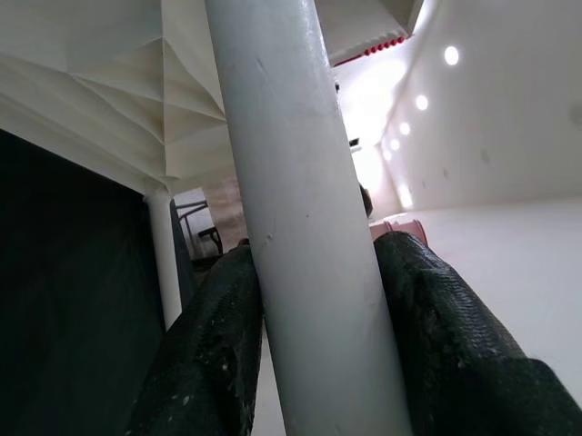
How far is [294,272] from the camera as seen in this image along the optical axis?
2.97 inches

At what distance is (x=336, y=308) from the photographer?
7.3 cm

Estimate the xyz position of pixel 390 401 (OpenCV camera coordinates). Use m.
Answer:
(0.019, 0.036, 0.070)

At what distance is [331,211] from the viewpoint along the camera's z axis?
0.077 meters

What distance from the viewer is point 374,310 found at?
7.5 centimetres

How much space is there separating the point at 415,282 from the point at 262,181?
37mm

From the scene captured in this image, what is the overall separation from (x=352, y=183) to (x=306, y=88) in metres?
0.023

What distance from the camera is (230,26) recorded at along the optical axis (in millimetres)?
82

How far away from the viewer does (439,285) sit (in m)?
0.066

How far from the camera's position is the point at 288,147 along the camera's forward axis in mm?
78

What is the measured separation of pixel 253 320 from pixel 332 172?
0.035 m

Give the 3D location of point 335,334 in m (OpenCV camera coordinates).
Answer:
(0.009, 0.024, 0.072)

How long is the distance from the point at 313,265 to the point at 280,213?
13mm

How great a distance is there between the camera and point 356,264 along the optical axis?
2.99 inches

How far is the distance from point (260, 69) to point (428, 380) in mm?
70

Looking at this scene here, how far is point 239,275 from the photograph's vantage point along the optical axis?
7.8 cm

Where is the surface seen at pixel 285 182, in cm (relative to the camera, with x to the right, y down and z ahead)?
(-0.1, -0.7, 7.7)

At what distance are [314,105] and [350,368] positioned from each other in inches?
2.15
